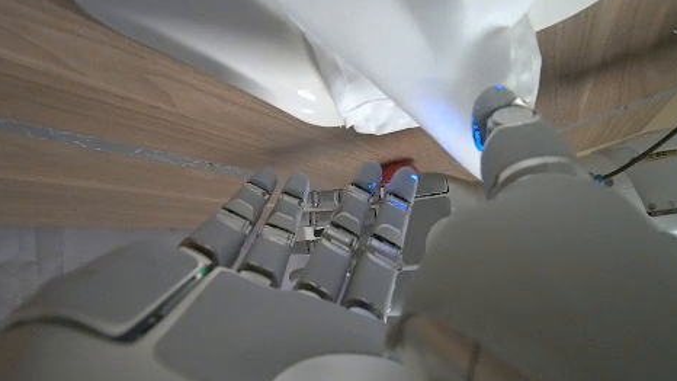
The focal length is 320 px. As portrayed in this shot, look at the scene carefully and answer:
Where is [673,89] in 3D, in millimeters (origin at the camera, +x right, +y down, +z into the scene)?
(423, -116, 435)

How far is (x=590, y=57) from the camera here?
1.019ft

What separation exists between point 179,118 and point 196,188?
0.170 metres

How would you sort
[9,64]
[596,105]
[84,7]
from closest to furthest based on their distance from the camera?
[84,7] → [9,64] → [596,105]

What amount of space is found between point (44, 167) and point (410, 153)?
1.295 ft

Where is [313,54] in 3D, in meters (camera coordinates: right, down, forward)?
(-0.015, -0.071, 0.190)

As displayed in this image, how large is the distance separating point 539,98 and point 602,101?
0.393ft

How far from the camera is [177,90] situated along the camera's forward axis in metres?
0.219

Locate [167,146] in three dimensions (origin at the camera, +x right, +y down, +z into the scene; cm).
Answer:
(-15.2, -3.6, 28.5)

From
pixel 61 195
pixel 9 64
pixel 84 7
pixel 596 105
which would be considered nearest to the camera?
pixel 84 7

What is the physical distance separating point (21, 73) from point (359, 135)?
265 millimetres

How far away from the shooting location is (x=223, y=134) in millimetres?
287

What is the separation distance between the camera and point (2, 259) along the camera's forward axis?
0.368 m

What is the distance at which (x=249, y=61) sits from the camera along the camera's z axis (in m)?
0.184

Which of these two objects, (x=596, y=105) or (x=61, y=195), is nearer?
(x=61, y=195)

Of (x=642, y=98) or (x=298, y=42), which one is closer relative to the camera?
(x=298, y=42)

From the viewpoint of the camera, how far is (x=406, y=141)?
40.1cm

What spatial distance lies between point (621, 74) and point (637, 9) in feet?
0.416

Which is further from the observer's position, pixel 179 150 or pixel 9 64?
pixel 179 150

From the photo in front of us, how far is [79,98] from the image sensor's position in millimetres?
204

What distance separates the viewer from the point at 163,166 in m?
0.323

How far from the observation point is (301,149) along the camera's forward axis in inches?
13.97

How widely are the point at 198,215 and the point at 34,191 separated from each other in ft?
0.729
